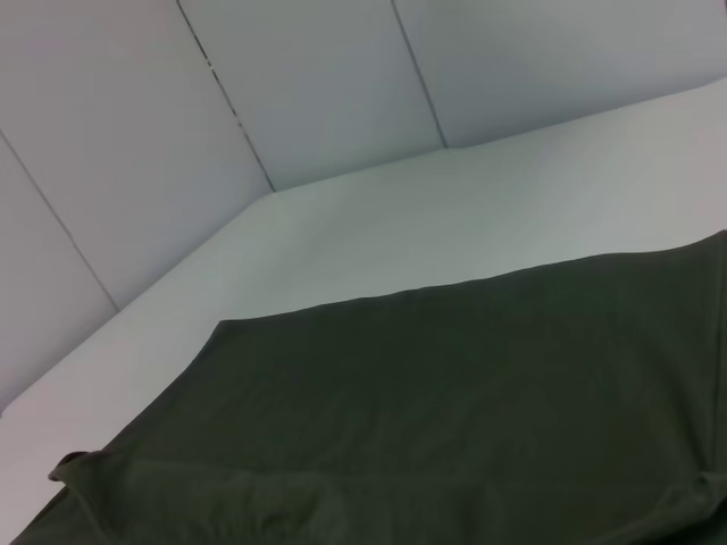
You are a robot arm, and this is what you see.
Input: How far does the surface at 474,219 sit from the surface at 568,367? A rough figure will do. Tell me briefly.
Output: 326 millimeters or so.
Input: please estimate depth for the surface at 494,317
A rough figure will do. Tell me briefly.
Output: It's roughly 561 millimeters from the lens.
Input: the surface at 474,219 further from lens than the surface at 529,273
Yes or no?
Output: Yes
